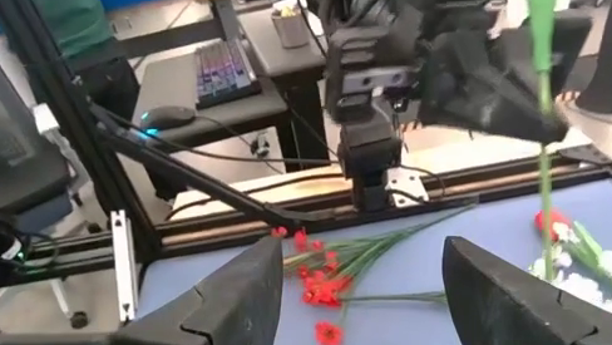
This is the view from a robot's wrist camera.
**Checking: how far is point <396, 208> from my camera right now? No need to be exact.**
62cm.

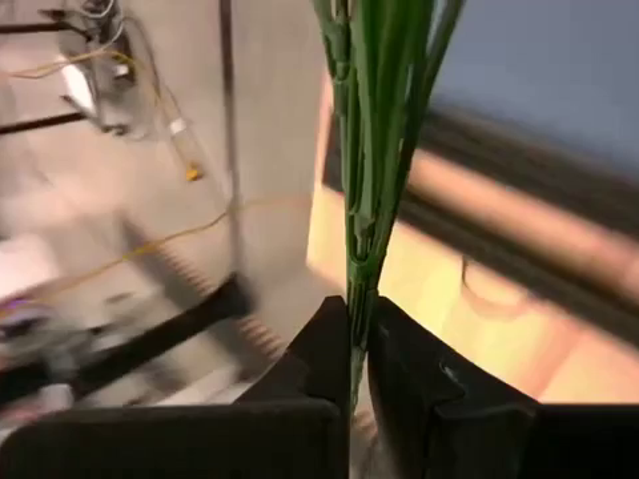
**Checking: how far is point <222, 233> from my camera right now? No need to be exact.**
236cm.

